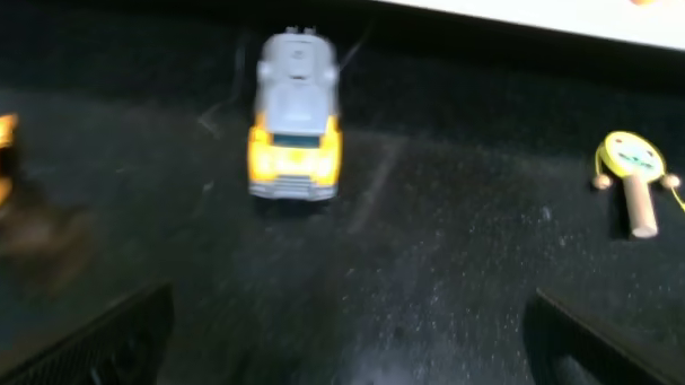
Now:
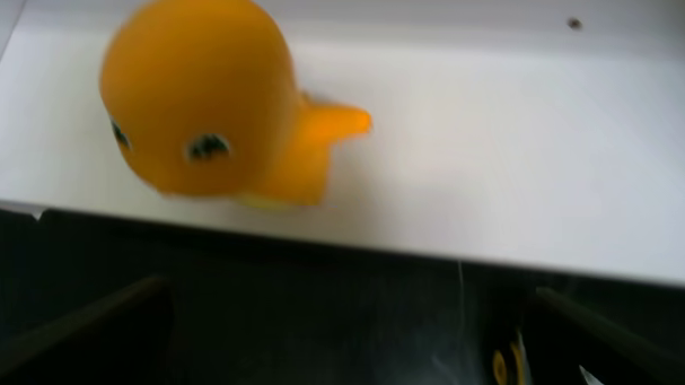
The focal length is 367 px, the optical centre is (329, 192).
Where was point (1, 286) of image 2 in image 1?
out of view
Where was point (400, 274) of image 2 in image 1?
[188, 56]
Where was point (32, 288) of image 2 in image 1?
out of view
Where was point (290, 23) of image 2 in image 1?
out of view
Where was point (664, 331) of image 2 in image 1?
[404, 104]
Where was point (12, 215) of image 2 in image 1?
out of view
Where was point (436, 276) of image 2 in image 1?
[221, 59]
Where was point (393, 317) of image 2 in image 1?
[174, 85]
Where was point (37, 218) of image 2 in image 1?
out of view
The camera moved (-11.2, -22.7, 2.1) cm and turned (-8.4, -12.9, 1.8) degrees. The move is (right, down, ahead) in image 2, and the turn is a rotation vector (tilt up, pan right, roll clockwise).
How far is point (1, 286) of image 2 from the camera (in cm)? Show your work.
In image 1: out of view, so can't triangulate
Estimated depth ≈ 32.2 cm
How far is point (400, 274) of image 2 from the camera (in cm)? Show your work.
In image 1: (188, 56)
Lens distortion: small
Without the rotation = (188, 56) rotated by (8.4, 12.9, -1.8) degrees = (266, 5)
Shift in y = 5 − 274 = -269 px
Pixels from centre = 5 − 192 = -187 px
Depth = (focal length × move down − pixels from centre × move ahead) ÷ shift = (367 × (-22.7) − (-187) × 2.1) ÷ (-269) = (-8330.9 − (-392.7)) ÷ (-269) = -7938.2 ÷ (-269) = 29.5 cm
